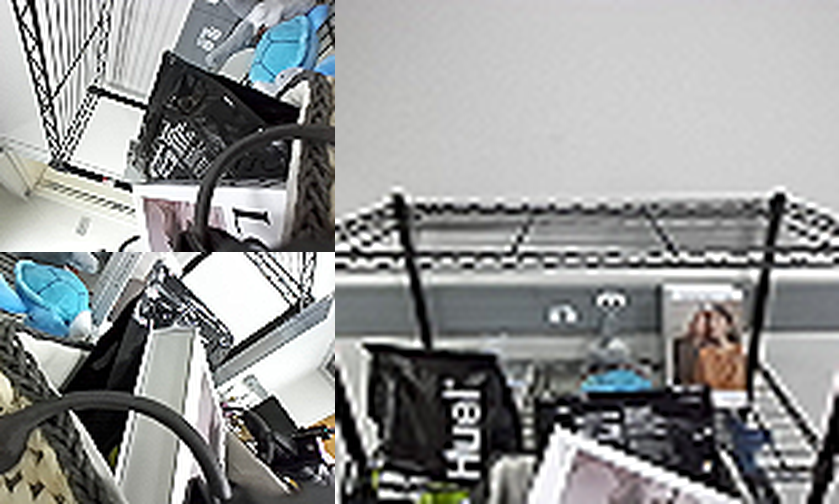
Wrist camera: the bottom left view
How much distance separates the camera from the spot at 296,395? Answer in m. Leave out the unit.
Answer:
3.381
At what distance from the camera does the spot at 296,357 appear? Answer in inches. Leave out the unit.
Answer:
96.1
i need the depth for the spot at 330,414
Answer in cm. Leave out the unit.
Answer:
322.3
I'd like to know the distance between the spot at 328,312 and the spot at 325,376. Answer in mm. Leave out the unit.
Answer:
2064
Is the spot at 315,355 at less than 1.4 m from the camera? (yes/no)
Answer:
No.
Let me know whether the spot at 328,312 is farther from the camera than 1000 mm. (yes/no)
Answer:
Yes.
